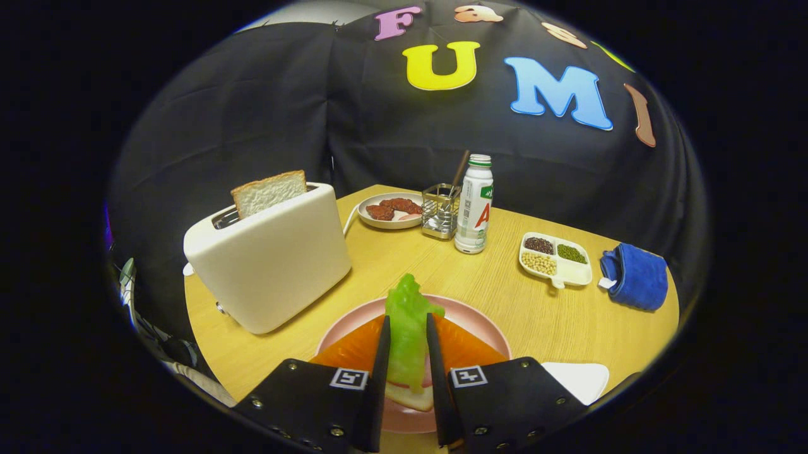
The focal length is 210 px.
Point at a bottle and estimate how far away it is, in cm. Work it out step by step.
Pixel: (475, 205)
Edge pixels: (459, 202), (490, 206)
Size in the image = sqrt((490 - 459)**2 + (206 - 202)**2) = 31 px
Real size ~ 5.5 cm
Distance from the camera = focal length * real size / size in the image = 210 * 5.5 / 31 = 37.3 cm
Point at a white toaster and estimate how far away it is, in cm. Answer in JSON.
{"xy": [268, 261], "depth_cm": 20.4}
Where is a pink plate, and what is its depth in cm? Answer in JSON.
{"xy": [480, 321], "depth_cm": 22.5}
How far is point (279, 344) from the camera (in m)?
0.21
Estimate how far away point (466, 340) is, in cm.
9.9
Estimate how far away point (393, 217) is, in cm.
54.6
